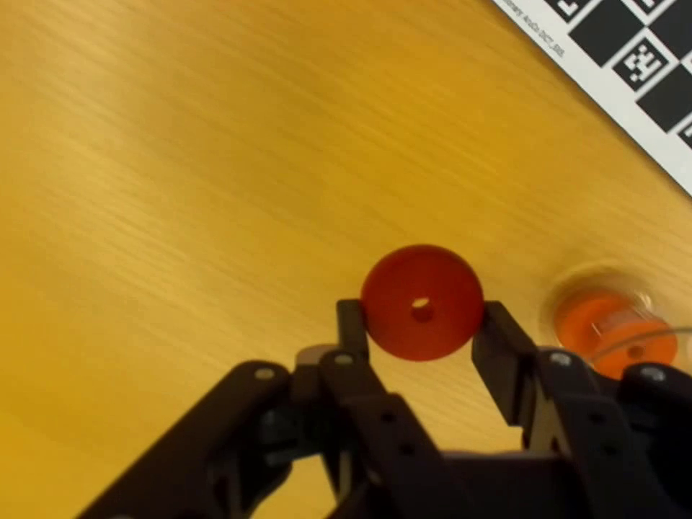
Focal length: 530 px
The spot at pixel (65, 321) — depth, in cm? Answer in a sentence.
The depth is 30 centimeters.
From the camera, how far is the spot at pixel (210, 124), in cm? Answer in a sentence.
The camera is 25 centimeters from the spot at pixel (210, 124).
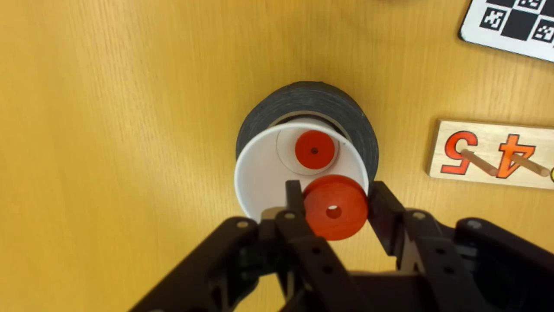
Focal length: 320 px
The spot at pixel (103, 178) — depth, in cm? Answer in a sentence.
The depth is 36 centimeters.
From the camera, how far is the spot at pixel (283, 282), in cm? Answer in a sentence.
The camera is 11 centimeters from the spot at pixel (283, 282).
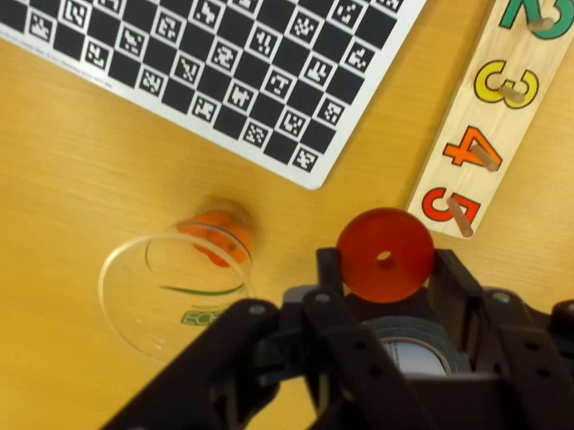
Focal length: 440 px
The spot at pixel (499, 228) — depth, in cm? Answer in a sentence.
The depth is 33 centimeters.
From the camera, how far is the spot at pixel (147, 116), in cm? Answer in a sentence.
The camera is 33 centimeters from the spot at pixel (147, 116).
